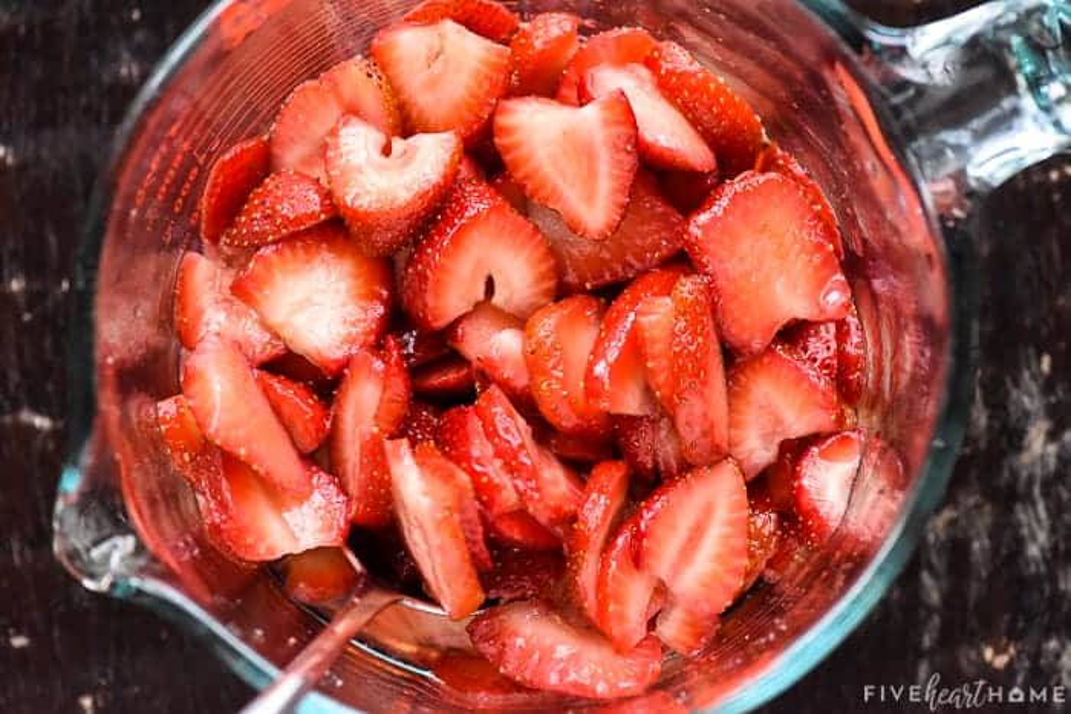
Quick one: depth of the strawberry slice at column 562, row 653? (in centimetres) Answer in JSON.
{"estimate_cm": 36.6}
Depth of the surface at column 712, row 292 from the viewer? (in centimetres) Answer in JSON.
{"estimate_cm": 36.4}
Roughly how far is the surface at column 441, row 172 from the strawberry slice at column 562, row 653 in the actual scene? (in centimetres) Answer in JSON.
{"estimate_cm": 8.8}
i need the depth for the surface at column 926, row 404
(in centimetres) Answer in JSON.
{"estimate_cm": 36.2}
Estimate how far from the lens the surface at column 912, row 58 is. (in centimetres) Answer in JSON.
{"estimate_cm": 35.1}
